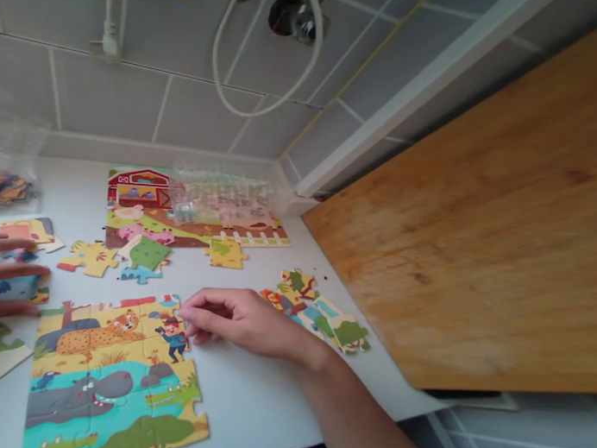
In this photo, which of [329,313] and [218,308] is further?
[329,313]

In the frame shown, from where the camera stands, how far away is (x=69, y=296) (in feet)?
0.804

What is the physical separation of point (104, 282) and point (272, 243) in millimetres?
283

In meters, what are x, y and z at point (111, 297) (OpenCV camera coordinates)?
(-0.215, 0.120, 0.272)

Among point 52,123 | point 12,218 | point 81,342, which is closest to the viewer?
point 81,342

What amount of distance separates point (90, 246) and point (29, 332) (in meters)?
0.138

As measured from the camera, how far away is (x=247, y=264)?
0.421 metres

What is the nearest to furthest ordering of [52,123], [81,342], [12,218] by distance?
[81,342] < [12,218] < [52,123]

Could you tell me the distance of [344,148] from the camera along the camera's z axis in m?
0.447

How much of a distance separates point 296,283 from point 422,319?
15.9 centimetres

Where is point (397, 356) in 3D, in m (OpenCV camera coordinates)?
(0.123, 0.238, 0.448)

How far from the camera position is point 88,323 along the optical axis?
0.792 ft

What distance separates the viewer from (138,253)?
323 mm

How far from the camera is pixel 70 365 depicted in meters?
0.211

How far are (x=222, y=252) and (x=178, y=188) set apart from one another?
165 millimetres

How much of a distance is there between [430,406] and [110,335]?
411 mm

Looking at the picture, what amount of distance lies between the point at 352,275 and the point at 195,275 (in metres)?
0.260

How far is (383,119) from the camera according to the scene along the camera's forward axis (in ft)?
1.340

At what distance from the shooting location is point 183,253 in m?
0.366

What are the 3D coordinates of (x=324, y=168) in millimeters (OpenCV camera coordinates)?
(39, -120, 475)

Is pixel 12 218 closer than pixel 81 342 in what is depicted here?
No

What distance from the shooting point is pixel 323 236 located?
1.771 ft

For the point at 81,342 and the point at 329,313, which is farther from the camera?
the point at 329,313
